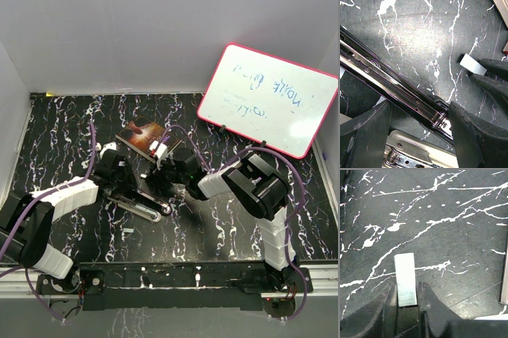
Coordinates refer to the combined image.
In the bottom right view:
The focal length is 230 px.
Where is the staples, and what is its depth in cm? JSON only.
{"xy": [405, 271], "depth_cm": 14.8}
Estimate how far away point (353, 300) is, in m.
0.155
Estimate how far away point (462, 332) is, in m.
0.033
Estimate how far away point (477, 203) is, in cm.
17.1
